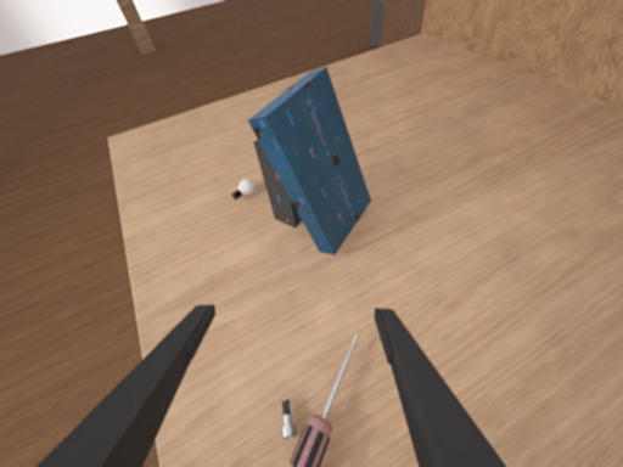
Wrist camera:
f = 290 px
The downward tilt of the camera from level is 51 deg.
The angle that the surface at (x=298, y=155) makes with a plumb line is 21 deg.
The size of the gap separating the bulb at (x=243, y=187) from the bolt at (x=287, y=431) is 28 centimeters.
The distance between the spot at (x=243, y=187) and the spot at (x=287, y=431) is 31 centimeters.
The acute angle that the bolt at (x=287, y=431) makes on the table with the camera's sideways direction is 79 deg.
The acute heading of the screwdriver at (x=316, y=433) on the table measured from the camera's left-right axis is 63 deg.
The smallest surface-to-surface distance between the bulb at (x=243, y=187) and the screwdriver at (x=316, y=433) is 26 centimeters.
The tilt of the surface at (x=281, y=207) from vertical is 0 deg.
